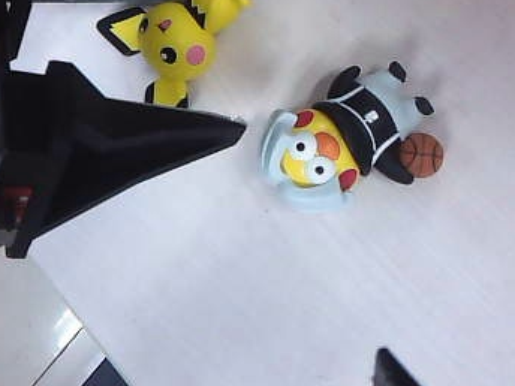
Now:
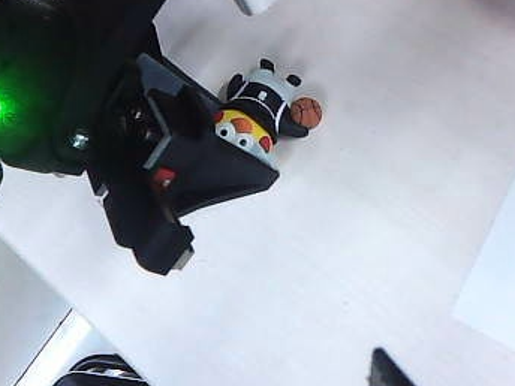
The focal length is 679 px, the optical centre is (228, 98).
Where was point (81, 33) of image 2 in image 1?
moved
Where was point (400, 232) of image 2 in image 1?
out of view
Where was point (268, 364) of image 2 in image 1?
out of view
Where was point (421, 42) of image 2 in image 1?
out of view
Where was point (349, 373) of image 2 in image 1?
out of view
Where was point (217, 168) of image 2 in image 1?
moved
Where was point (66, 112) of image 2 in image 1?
moved
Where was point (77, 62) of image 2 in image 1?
moved
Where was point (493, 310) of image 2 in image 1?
out of view
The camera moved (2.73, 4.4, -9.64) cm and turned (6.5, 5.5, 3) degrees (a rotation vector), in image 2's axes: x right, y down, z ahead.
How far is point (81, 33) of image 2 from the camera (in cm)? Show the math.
Match in image 1: it moved, so can't triangulate
Depth by eye ≈ 20.7 cm
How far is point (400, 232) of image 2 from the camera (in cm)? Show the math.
Match in image 1: out of view, so can't triangulate
Depth by eye ≈ 30.6 cm
